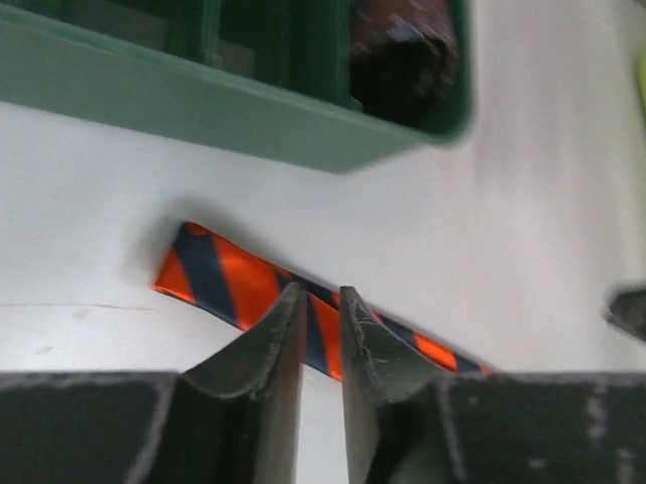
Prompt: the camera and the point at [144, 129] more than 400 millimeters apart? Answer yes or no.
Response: No.

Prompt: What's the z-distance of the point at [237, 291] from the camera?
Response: 204 millimeters.

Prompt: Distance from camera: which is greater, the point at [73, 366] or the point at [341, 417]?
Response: The point at [341, 417].

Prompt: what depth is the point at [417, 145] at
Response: 194 millimeters.

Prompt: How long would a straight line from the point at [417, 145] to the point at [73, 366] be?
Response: 177 millimeters.

